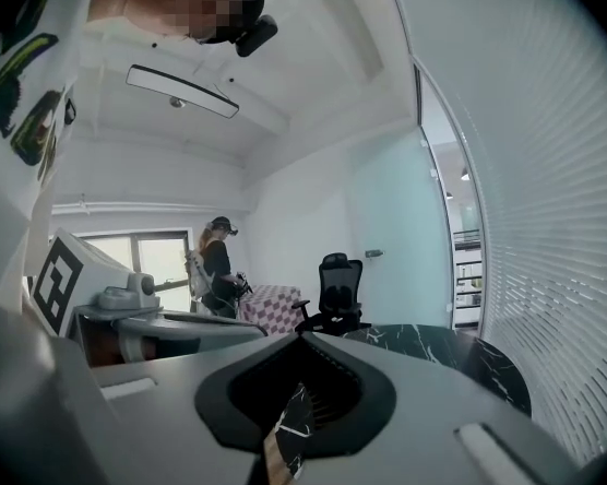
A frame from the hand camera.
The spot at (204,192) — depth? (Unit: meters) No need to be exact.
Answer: Roughly 2.4 metres.
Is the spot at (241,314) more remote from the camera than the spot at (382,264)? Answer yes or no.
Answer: no
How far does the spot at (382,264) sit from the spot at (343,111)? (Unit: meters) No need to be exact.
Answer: It comes to 2.1 metres.
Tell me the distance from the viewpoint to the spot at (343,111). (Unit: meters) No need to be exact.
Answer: The spot at (343,111) sits about 1.9 metres away.
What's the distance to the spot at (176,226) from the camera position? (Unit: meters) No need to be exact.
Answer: Roughly 2.3 metres.
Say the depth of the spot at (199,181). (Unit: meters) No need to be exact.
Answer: It's about 2.3 metres away.
